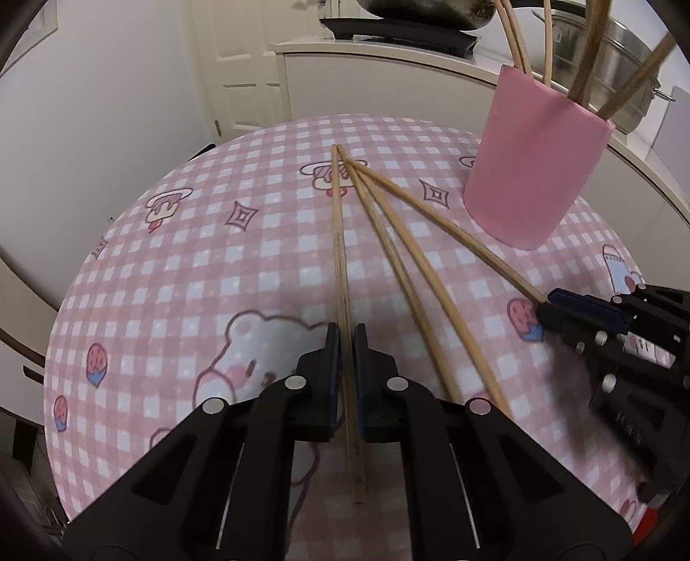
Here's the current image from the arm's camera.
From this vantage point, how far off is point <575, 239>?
16.6 centimeters
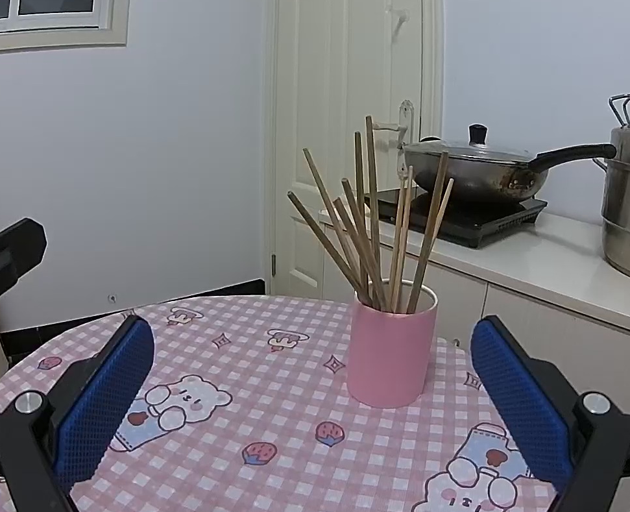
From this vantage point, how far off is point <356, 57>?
130.0 centimeters
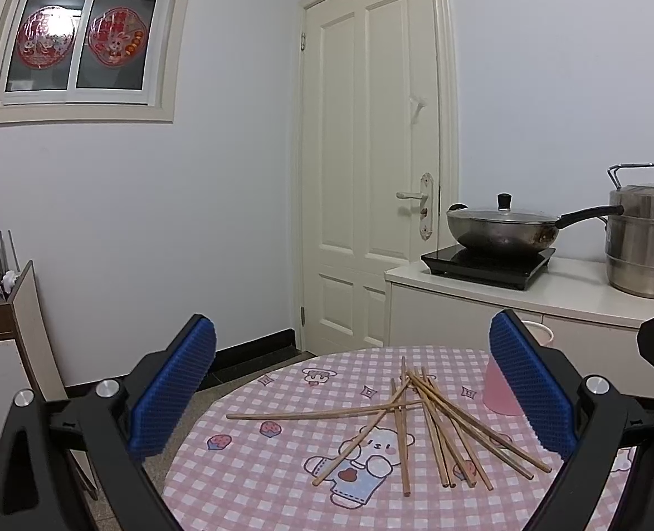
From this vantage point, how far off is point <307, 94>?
166.1 centimeters
